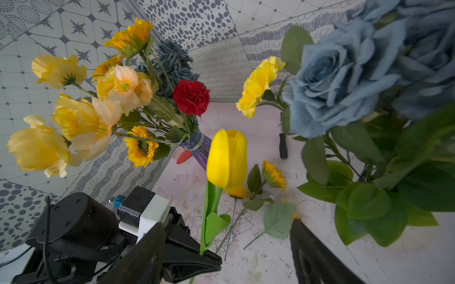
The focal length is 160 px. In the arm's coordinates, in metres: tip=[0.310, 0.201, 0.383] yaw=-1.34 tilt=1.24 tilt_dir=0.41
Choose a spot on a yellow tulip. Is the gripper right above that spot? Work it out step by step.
Yellow tulip: pixel (226, 163)
Going straight down, the gripper lands at: (305, 275)
Gap right in the image ≈ 0.002 m
Gap up in the image ≈ 0.042 m
Image right, in the arm's axes = (cos(yaw), sin(yaw)) = (cos(-1.34), sin(-1.34)) = (0.229, -0.973)
Image up, in the arm's axes = (-sin(yaw), cos(yaw)) = (0.973, 0.229)
Move = gap right × image right + gap up × image up = 0.002 × (0.229, -0.973) + 0.042 × (0.973, 0.229) = (0.041, 0.008) m
New position = tip + move = (0.310, 0.201) + (0.041, 0.008) = (0.351, 0.209) m
Length of the move = √(0.041² + 0.008²) = 0.042 m
Lined up (within 0.02 m)? 0.042 ≥ 0.02, so no
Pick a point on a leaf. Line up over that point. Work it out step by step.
Leaf: pixel (297, 37)
Going straight down, the gripper lands at: (305, 275)
Gap right in the image ≈ 0.090 m (measured in the arm's xy plane; from this camera angle, the point appears left of the landing spot)
Gap up in the image ≈ 0.172 m
Image right, in the arm's axes = (cos(yaw), sin(yaw)) = (cos(-1.34), sin(-1.34)) = (0.229, -0.973)
Image up, in the arm's axes = (-sin(yaw), cos(yaw)) = (0.973, 0.229)
Move = gap right × image right + gap up × image up = 0.090 × (0.229, -0.973) + 0.172 × (0.973, 0.229) = (0.188, -0.048) m
New position = tip + move = (0.310, 0.201) + (0.188, -0.048) = (0.498, 0.153) m
Length of the move = √(0.188² + (-0.048)²) = 0.194 m
Lined up before moving (within 0.02 m)? 0.194 ≥ 0.02, so no
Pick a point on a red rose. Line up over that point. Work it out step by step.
Red rose: pixel (192, 97)
Going straight down, the gripper lands at: (305, 275)
Gap right in the image ≈ -0.094 m
Gap up in the image ≈ 0.236 m
Image right, in the arm's axes = (cos(yaw), sin(yaw)) = (cos(-1.34), sin(-1.34)) = (0.229, -0.973)
Image up, in the arm's axes = (-sin(yaw), cos(yaw)) = (0.973, 0.229)
Move = gap right × image right + gap up × image up = -0.094 × (0.229, -0.973) + 0.236 × (0.973, 0.229) = (0.208, 0.146) m
New position = tip + move = (0.310, 0.201) + (0.208, 0.146) = (0.518, 0.347) m
Length of the move = √(0.208² + 0.146²) = 0.254 m
Lined up before moving (within 0.02 m)? 0.254 ≥ 0.02, so no
